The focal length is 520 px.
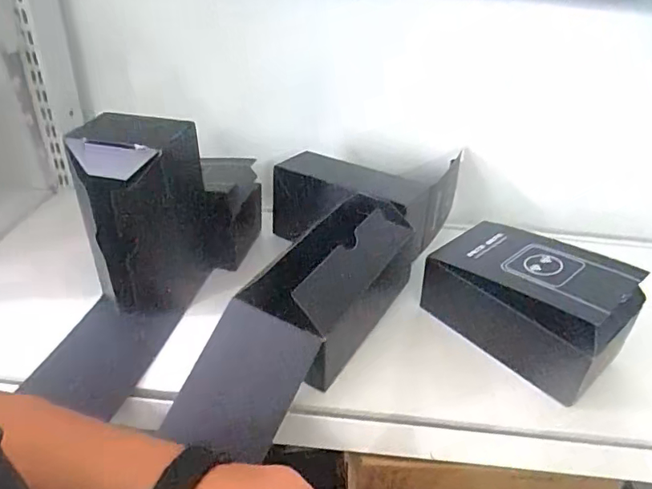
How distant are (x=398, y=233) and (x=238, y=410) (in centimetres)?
23.0

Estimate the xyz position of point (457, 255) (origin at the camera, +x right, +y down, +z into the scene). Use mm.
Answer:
(136, 11, 528)

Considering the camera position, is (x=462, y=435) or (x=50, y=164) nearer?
(x=462, y=435)

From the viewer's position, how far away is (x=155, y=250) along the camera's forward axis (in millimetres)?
548

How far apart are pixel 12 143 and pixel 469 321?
68.4 cm

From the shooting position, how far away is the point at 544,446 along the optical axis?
45.1cm

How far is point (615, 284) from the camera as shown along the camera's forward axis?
1.487 ft

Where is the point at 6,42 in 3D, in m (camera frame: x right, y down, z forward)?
(-0.430, -0.273, 0.717)

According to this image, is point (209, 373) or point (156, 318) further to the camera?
point (156, 318)

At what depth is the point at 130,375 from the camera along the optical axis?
0.55 m

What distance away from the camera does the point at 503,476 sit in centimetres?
47.0

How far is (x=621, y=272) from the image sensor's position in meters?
0.46

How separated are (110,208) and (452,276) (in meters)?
0.34

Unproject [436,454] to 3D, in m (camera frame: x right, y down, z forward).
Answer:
(0.099, 0.187, 0.457)

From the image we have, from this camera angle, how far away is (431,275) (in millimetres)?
526

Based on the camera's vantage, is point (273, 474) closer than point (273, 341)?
Yes

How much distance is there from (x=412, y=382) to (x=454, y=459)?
0.246ft

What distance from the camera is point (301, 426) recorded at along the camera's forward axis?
46.1 cm

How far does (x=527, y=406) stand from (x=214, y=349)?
29.1 centimetres

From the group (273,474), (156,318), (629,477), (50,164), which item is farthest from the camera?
(50,164)

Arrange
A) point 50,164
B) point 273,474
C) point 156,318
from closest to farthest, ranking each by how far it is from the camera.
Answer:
point 273,474 < point 156,318 < point 50,164

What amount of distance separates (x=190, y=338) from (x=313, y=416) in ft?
0.58

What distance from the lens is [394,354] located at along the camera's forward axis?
1.673ft
